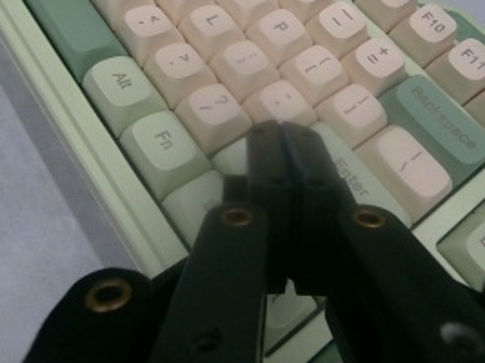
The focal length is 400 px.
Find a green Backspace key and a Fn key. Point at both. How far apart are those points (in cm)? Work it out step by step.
Green Backspace key: pixel (436, 120), depth ≈ 12.2 cm
Fn key: pixel (164, 146), depth ≈ 10.8 cm
Difference across the image ≈ 8.2 cm
Depth difference = 12.2 − 10.8 = 1.4 cm
Total distance = √(difference across the image² + depth difference²) = √(8.2² + 1.4²) = 8.3 cm
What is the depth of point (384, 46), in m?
0.133
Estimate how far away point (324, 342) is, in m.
0.095
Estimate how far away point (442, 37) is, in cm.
13.6
